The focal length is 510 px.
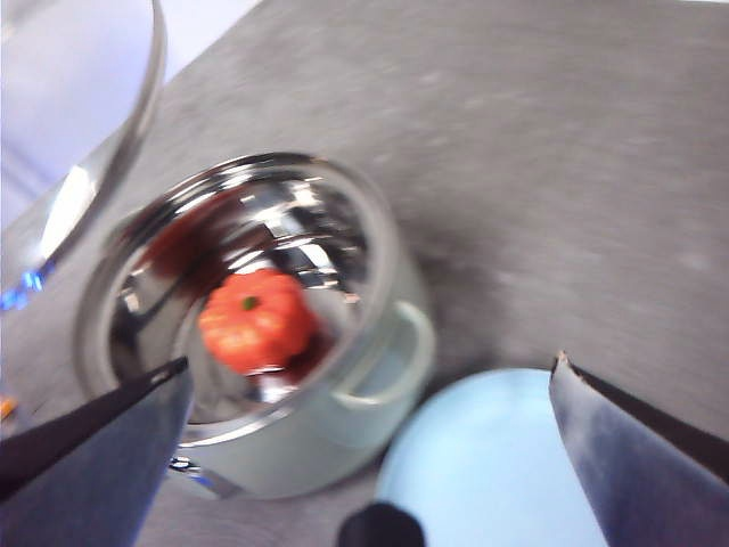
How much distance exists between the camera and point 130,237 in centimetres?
38.6

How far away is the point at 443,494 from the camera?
0.355 m

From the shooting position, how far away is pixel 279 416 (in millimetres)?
282

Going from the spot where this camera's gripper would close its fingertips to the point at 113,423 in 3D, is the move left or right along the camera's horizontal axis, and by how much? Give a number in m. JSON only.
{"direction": "left", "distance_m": 0.046}

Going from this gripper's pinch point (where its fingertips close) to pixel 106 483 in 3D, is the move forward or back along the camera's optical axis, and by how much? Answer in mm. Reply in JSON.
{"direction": "back", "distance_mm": 43}

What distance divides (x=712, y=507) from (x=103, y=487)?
3.92 inches

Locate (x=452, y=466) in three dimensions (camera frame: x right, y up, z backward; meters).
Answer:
(0.056, -0.137, -0.363)

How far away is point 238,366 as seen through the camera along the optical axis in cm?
36.7

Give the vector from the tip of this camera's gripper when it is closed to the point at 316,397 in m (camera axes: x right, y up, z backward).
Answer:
(-0.032, -0.044, -0.153)

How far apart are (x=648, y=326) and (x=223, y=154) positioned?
0.523 metres

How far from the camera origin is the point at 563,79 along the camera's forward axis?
557 millimetres

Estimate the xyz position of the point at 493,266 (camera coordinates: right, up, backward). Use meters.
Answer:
(0.105, 0.005, -0.450)

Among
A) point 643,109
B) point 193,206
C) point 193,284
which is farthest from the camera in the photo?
point 643,109

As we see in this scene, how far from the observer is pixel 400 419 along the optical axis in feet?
1.182

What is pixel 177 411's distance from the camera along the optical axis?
11.5 cm

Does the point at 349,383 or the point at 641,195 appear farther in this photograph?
the point at 641,195

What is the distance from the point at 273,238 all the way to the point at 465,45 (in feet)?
1.261

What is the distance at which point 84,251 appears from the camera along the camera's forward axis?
631 millimetres

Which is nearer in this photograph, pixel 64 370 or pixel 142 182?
pixel 64 370

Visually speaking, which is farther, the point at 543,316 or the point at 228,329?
the point at 543,316

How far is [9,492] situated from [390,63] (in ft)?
2.218

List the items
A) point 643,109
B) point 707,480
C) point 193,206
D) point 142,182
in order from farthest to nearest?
point 142,182, point 643,109, point 193,206, point 707,480

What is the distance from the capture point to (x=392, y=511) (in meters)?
0.336

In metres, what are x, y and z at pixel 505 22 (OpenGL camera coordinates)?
(0.165, 0.314, -0.648)

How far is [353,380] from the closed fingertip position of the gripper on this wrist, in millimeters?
168

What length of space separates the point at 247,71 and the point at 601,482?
0.781m

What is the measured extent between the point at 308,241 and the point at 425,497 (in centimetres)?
22.2
